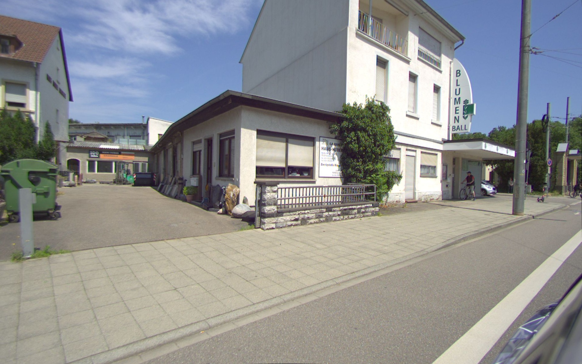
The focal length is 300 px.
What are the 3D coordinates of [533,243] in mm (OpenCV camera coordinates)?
(5923, 1494, 7248)

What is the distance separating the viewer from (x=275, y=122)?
9917 mm

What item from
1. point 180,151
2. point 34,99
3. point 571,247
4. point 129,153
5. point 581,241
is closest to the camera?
point 571,247

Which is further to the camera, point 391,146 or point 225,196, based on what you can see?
point 391,146

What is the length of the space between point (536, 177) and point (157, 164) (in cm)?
3805

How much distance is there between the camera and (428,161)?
17226 millimetres

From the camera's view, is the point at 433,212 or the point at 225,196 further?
the point at 433,212

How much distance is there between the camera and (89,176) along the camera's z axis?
30.0 m

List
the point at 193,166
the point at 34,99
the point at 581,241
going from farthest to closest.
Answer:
the point at 34,99
the point at 193,166
the point at 581,241

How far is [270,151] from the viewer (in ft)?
32.6

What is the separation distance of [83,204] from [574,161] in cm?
4876

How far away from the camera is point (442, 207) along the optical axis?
46.3 ft

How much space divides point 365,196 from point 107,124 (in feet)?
131

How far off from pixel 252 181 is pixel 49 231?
504cm

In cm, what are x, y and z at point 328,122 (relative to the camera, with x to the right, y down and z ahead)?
(157, -207, 1150)

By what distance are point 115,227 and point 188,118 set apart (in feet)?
21.8

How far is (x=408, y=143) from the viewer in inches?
615

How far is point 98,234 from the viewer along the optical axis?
6.06 meters

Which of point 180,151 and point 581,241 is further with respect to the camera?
point 180,151

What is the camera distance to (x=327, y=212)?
8779 millimetres

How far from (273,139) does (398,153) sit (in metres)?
7.93

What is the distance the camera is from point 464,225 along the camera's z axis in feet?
30.2

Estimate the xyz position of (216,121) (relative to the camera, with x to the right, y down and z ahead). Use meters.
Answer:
(-2.58, -2.02, 10.97)
